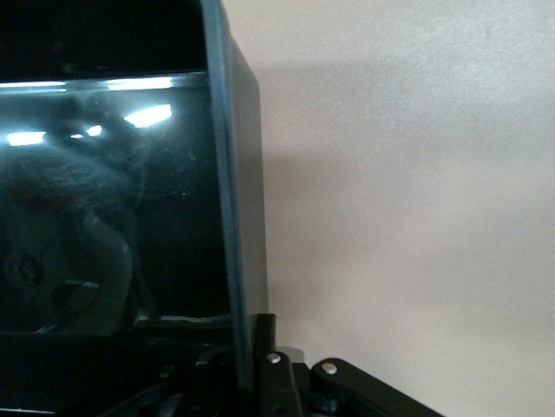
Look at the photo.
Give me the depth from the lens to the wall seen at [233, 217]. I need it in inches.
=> 3.6 inches, roughly.
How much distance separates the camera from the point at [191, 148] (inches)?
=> Its depth is about 7.6 inches.
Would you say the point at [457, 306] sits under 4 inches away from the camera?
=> No.
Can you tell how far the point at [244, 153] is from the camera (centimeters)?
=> About 10.4 centimeters.
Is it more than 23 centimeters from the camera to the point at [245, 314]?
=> No.
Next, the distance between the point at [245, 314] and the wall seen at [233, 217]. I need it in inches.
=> About 1.3 inches apart.
